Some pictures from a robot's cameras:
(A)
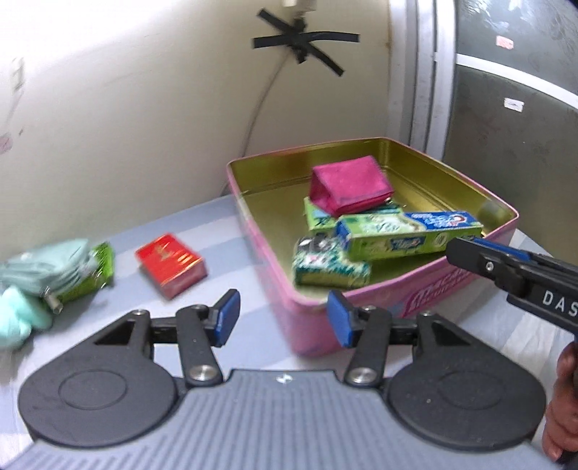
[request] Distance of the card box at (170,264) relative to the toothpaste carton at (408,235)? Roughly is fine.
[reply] ~25 centimeters
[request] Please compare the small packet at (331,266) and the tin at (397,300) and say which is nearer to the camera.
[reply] the tin
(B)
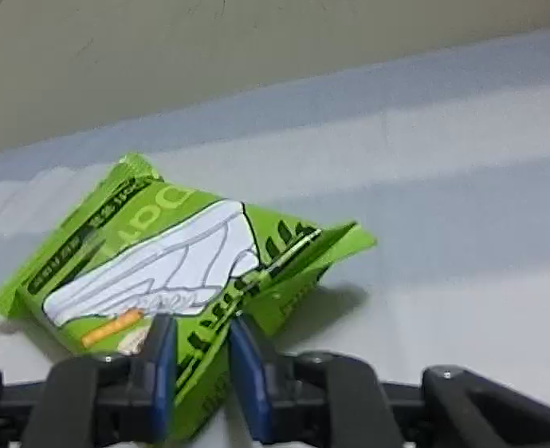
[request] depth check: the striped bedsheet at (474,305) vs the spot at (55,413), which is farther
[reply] the striped bedsheet at (474,305)
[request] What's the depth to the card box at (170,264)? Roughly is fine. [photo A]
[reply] ~27 centimeters
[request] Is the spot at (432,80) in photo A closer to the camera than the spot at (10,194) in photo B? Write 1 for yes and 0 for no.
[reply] 0
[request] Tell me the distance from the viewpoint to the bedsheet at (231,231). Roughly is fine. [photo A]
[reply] ~36 centimeters
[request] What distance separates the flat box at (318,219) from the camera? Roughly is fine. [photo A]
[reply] ~32 centimeters
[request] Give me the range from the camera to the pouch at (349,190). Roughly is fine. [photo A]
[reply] ~31 centimeters
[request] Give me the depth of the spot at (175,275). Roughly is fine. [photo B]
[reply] ~17 centimeters
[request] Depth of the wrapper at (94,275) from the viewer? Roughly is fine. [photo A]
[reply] ~26 centimeters
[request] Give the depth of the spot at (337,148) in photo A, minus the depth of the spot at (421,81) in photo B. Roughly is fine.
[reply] 15 centimeters
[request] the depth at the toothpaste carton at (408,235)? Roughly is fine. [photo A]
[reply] ~26 centimeters
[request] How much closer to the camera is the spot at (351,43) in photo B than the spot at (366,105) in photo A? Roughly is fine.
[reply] 19 centimeters
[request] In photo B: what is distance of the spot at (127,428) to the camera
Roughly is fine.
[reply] ~9 centimeters
